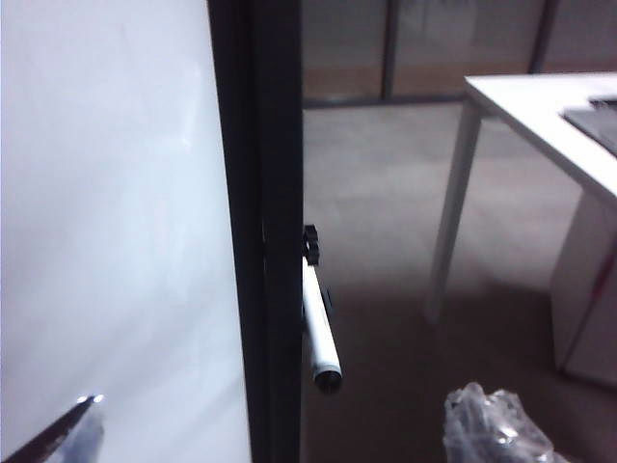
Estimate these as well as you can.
The estimated depth of the marker pen @ (x=319, y=329) from the camera is 0.26 metres.
Depth comparison of point (x=521, y=335) and point (x=462, y=150): the farther is point (x=521, y=335).
Of point (x=412, y=196) and point (x=289, y=362), the one in front from the camera's view is point (x=289, y=362).
Out of point (x=356, y=163) and point (x=344, y=41), closest to the camera is point (x=356, y=163).
